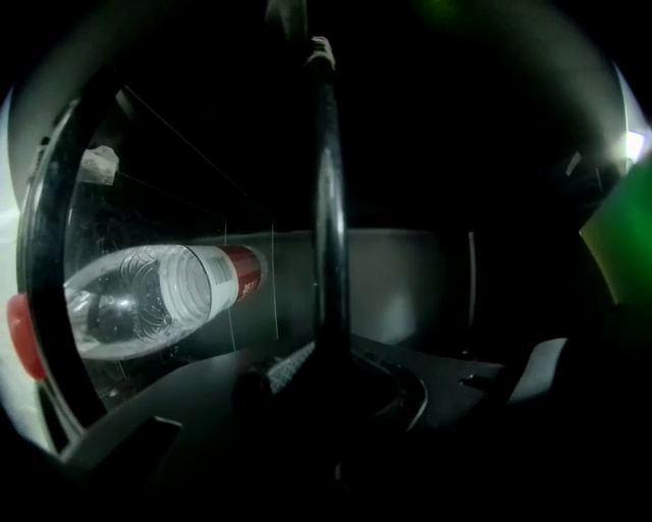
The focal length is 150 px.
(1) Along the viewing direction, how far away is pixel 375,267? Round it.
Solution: 28 centimetres
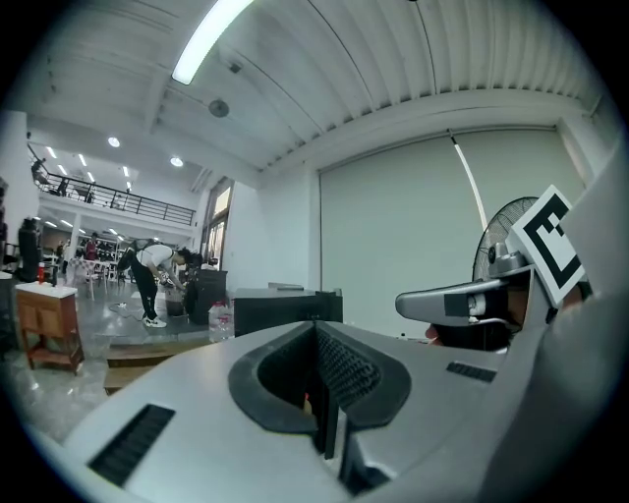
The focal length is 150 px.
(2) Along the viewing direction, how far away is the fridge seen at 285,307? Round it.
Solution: 61 centimetres
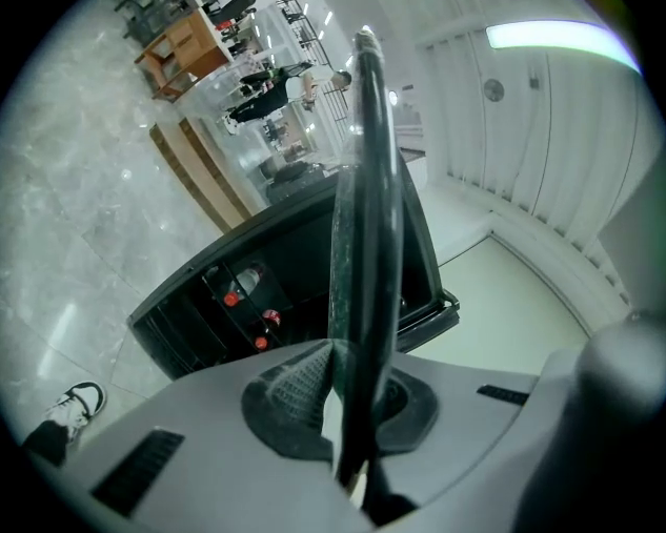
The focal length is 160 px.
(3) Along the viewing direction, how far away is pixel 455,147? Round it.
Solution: 168 centimetres
